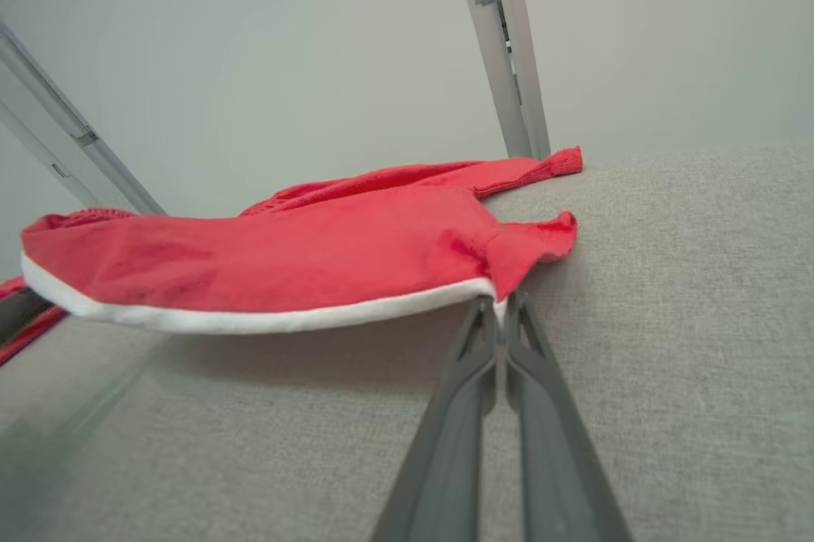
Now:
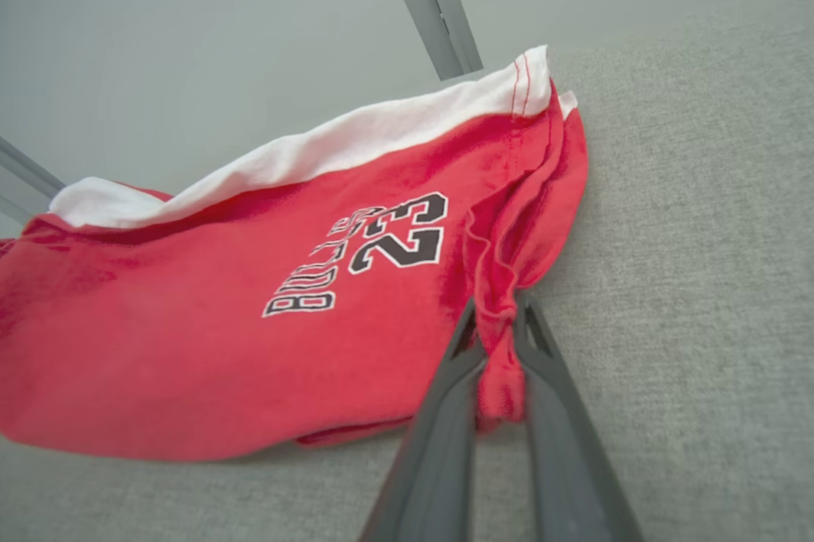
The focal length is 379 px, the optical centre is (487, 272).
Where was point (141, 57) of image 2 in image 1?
[249, 100]
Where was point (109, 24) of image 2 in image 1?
[228, 69]
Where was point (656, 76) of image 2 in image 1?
[743, 208]
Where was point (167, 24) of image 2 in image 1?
[278, 77]
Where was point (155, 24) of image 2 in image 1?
[268, 76]
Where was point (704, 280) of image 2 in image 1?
[801, 422]
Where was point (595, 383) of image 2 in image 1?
[696, 507]
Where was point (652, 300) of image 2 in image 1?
[750, 432]
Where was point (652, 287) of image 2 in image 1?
[751, 420]
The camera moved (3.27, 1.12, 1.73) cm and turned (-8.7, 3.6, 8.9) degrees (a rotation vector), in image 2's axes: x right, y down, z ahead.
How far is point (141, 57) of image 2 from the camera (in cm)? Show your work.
In image 1: (249, 100)
Lens distortion: too large to triangulate
Depth ≈ 60.2 cm
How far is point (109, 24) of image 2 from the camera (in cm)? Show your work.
In image 1: (228, 69)
Lens distortion: too large to triangulate
Depth ≈ 56.3 cm
